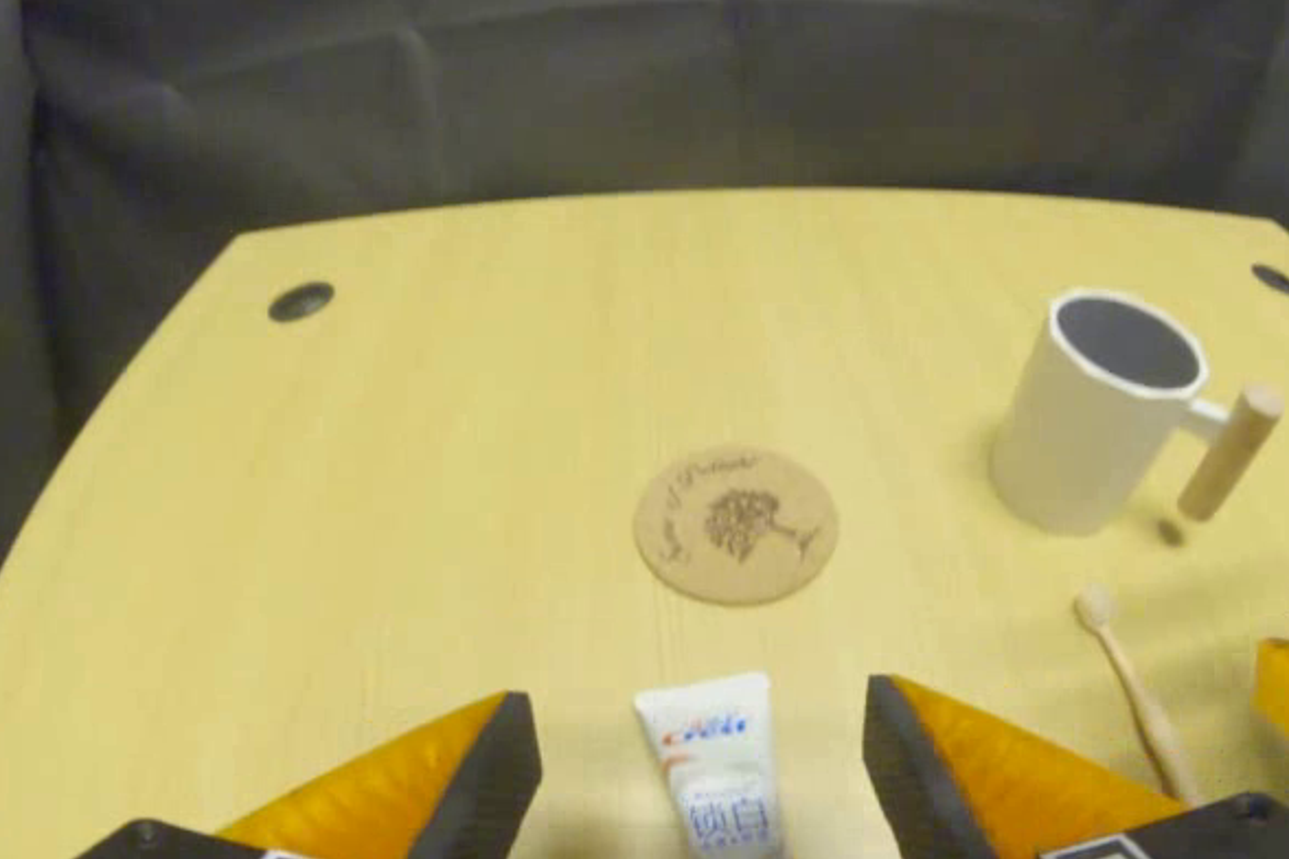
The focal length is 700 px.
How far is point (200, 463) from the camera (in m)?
0.360
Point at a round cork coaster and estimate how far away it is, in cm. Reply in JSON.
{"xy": [733, 524], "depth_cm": 33.0}
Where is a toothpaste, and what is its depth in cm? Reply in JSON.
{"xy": [702, 722], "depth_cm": 24.0}
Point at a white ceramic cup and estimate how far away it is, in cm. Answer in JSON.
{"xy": [1121, 393], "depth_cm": 25.7}
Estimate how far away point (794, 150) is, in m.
0.782
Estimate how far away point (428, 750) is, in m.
0.110
